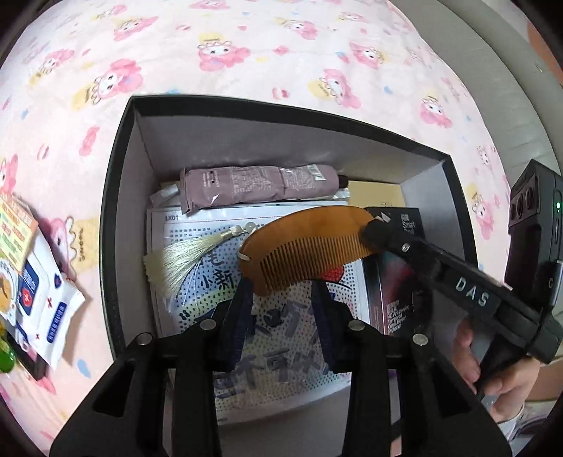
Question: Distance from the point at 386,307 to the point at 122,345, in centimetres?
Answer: My estimate is 20.0 centimetres.

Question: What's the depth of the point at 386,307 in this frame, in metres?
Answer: Roughly 0.174 metres.

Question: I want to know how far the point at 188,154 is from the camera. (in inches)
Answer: It's about 5.3 inches away.

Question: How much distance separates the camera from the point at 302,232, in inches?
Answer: 5.7 inches.

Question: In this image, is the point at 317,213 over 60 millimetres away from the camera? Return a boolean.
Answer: True

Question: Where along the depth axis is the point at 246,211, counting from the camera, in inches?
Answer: Roughly 5.9 inches.

